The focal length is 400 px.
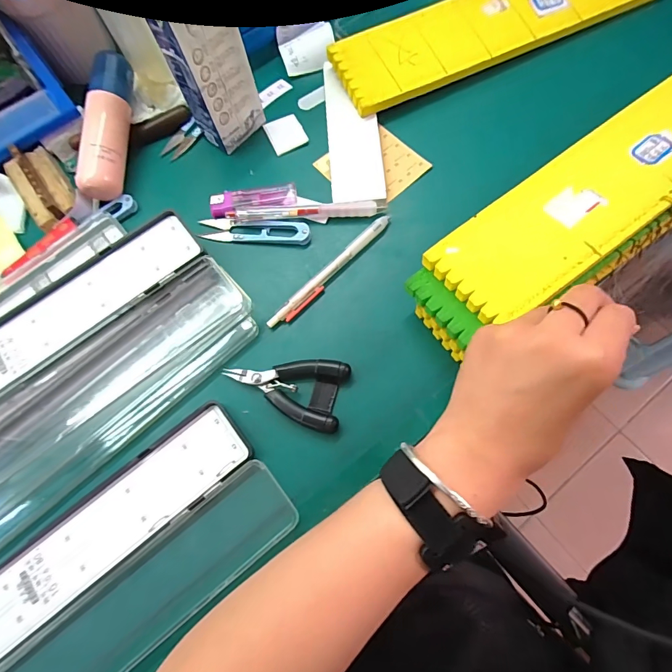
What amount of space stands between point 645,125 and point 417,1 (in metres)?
0.316

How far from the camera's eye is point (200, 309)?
1.104 feet

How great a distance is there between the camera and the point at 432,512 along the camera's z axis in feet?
0.723

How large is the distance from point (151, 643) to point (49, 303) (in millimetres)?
261

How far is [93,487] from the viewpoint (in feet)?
0.985

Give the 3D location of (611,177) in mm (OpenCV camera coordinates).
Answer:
(204, -117, 296)

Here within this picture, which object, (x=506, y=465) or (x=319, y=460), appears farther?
(x=319, y=460)

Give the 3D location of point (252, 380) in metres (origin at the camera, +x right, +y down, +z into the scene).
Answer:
(-0.065, 0.034, 0.310)

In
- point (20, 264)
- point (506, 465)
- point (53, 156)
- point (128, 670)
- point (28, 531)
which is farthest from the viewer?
point (53, 156)

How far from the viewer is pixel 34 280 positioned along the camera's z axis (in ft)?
1.157

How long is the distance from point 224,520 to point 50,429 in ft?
0.515

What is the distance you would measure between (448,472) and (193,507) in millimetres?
181

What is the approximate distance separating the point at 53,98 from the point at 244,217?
226 mm

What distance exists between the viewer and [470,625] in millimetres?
308

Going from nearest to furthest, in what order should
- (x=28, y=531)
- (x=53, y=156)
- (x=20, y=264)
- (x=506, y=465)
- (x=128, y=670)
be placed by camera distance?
(x=506, y=465)
(x=128, y=670)
(x=28, y=531)
(x=20, y=264)
(x=53, y=156)

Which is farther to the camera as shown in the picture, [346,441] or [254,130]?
[254,130]

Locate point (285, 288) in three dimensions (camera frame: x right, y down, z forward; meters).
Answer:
(-0.043, -0.041, 0.342)

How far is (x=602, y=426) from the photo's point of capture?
0.979 meters

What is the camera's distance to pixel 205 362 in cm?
31.9

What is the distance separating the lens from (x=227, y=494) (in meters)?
0.286

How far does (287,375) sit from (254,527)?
4.34 inches

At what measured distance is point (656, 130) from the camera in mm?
306

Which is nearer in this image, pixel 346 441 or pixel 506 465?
pixel 506 465
